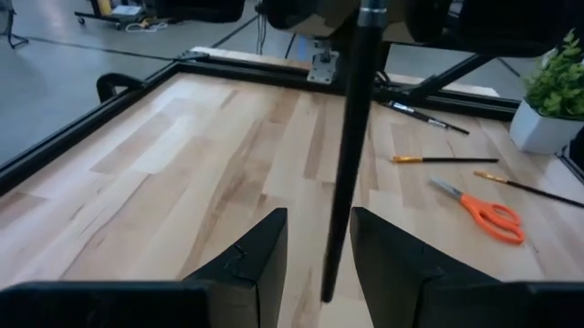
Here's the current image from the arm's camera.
Please identify which of the spot at [513, 195] and the spot at [27, 53] is nearest the camera.

The spot at [513, 195] is nearer the lens.

Could you tell me how far apart the spot at [81, 205] and the spot at [27, 53] really are (centimetres)? A rough figure will do.

Just about 382 centimeters.

The spot at [208, 65] is how far from the spot at [513, 195] (centimetres)? A rough figure will do.

The distance is about 60 centimeters.

I want to know how far the spot at [208, 65] is from the camera. Answer in centimetres. A rough figure will do.

I'd estimate 63 centimeters.

Seen from the camera, which is farther off, the spot at [36, 29] or the spot at [81, 205]?

That's the spot at [36, 29].

Would you say the spot at [402, 283] lies more than 4 centimeters from where the camera is?

yep

Is the spot at [531, 232] less than 80 centimeters from the camera?

yep

